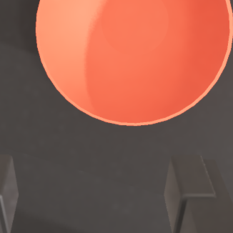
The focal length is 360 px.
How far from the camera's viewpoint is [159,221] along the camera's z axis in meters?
0.53

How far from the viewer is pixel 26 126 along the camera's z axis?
475mm

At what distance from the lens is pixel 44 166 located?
50.3 centimetres

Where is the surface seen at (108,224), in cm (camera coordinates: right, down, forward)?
(-1.3, 16.2, 53.9)

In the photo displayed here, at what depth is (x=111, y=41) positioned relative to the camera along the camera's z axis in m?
0.41

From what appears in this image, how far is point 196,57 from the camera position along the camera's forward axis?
37.9cm

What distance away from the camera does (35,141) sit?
1.588ft

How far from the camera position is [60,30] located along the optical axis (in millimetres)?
375

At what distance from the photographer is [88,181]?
1.663 ft

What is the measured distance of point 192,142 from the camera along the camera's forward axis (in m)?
0.46
